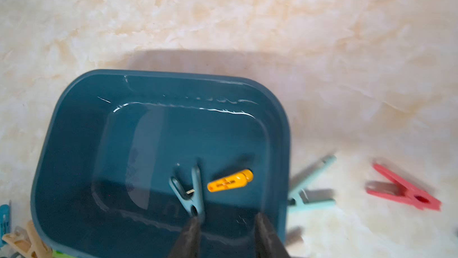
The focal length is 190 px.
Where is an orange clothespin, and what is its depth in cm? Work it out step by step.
Pixel: (230, 180)
Edges: (209, 191), (253, 174)
Size in pixels = √((253 − 209)² + (191 − 174)²) = 47 px
Real size ≈ 5.1 cm
Distance = focal length × real size / size in pixels = 190 × 5.1 / 47 = 20.6 cm
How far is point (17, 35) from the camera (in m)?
0.342
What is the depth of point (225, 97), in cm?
20.1
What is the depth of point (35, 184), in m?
0.192
